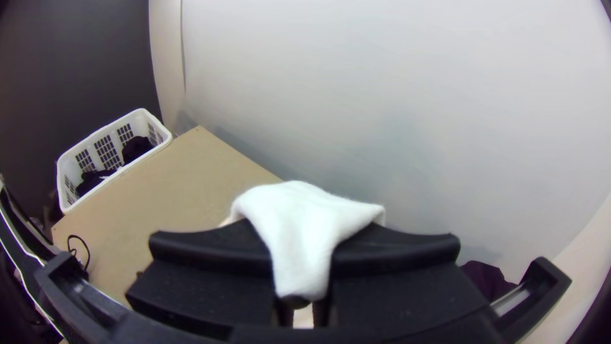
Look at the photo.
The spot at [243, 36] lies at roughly 65.6 cm from the camera.
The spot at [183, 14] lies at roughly 78.8 cm from the camera.
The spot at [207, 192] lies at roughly 57.3 cm from the camera.
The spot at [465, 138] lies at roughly 41.9 cm from the camera.
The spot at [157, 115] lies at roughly 145.9 cm from the camera.
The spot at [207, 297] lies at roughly 3.2 cm from the camera.
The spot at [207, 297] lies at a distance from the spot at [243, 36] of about 76.6 cm.
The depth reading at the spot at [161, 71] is 116.9 cm.
